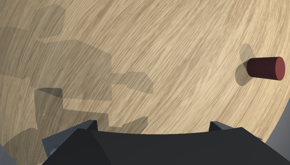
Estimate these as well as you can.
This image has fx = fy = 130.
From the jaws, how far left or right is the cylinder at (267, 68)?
18.4 cm right.
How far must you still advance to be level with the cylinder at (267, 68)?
4.4 cm.
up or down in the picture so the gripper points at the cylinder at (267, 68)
Up.
